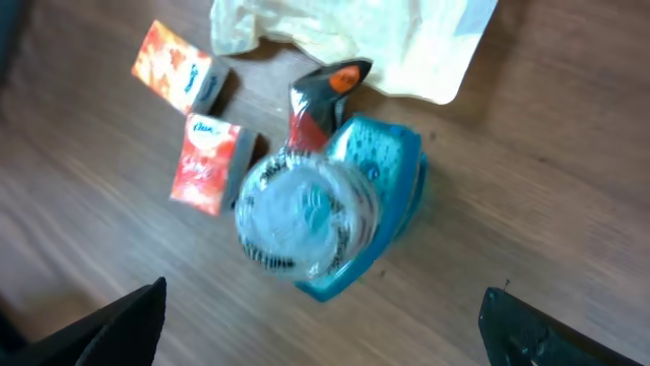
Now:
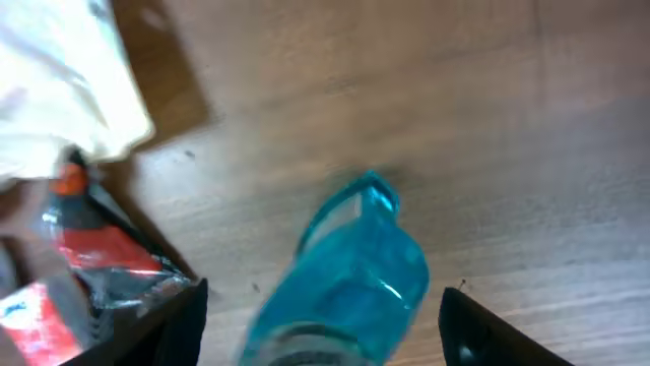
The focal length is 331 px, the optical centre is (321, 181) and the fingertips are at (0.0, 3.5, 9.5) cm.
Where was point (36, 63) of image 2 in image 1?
out of view
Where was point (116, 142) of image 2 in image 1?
[396, 81]
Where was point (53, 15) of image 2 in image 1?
out of view
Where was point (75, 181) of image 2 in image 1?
[348, 84]
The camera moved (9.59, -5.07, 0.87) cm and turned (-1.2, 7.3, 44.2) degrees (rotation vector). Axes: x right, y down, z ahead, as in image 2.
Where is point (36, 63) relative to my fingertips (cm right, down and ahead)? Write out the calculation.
Same point in image 1: out of view, so can't triangulate
Estimated depth ≈ 19.9 cm
Right of the camera ≈ -17.4 cm
Down from the camera ≈ -7.2 cm
Offset = (right, down, depth) - fingertips = (-17.4, -7.2, 19.9) - (0.0, 3.5, 9.5) = (-17.4, -10.7, 10.4) cm
If I closed now, would that point be between the fingertips? no
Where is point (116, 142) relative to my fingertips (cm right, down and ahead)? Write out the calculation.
Same point in image 1: (396, 81)
Lens distortion: small
With the camera's turn undone = (396, 81) rotated by (1.2, -7.3, -44.2) degrees = (264, 66)
Disparity in x = 264 - 116 = 148 px
Pixels from centre = 264 - 321 = -57 px
Depth = (focal length × move right - pixels from centre × move ahead) / disparity = (331 × 9.59 - (-57) × 0.87) / 148 = (3174.29 - (-49.59)) / 148 = 3223.88 / 148 = 21.8 cm
Right of the camera ≈ -13.7 cm
Down from the camera ≈ -2.6 cm
Offset = (right, down, depth) - fingertips = (-13.7, -2.6, 21.8) - (0.0, 3.5, 9.5) = (-13.7, -6.1, 12.3) cm
If I closed now, would that point be between the fingertips? no
